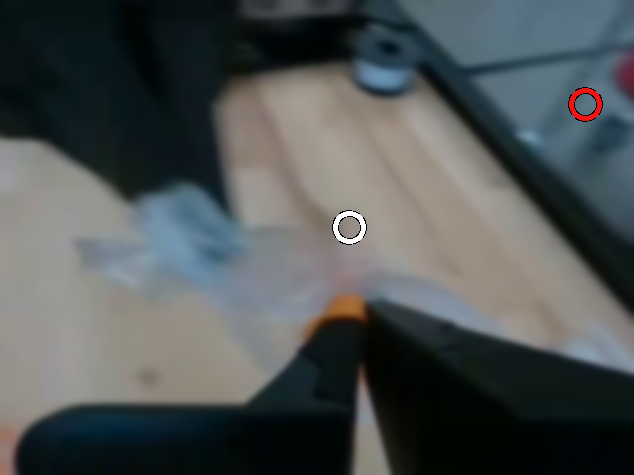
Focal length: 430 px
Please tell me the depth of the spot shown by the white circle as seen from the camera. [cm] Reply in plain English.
It's roughly 32.6 cm from the lens.
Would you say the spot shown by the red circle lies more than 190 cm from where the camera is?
No
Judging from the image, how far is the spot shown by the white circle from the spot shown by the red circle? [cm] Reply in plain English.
Straight line: 122.5 cm.
